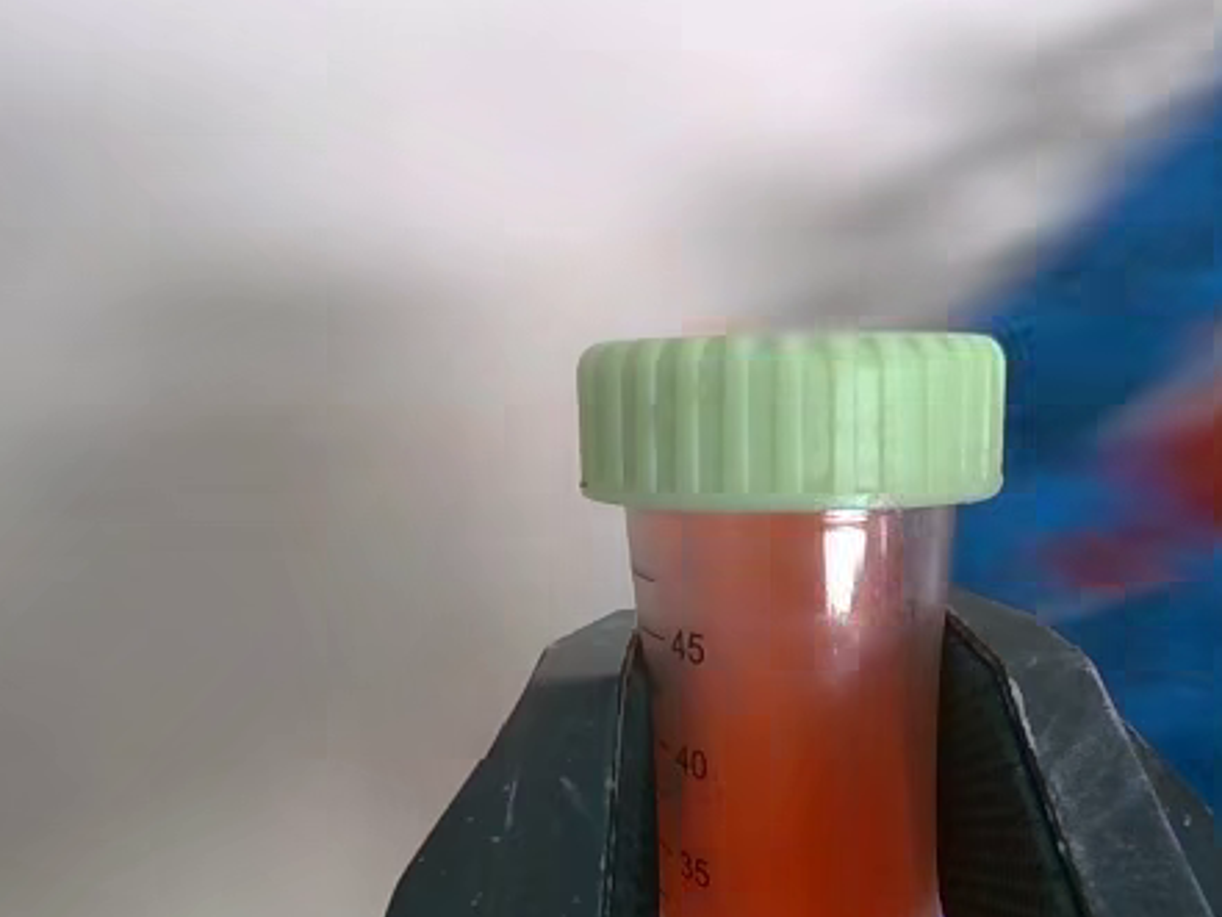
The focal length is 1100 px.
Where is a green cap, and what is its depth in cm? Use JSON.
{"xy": [732, 419], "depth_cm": 7.5}
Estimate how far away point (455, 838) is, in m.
0.066
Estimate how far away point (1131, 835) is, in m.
0.062
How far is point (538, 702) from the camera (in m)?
0.079
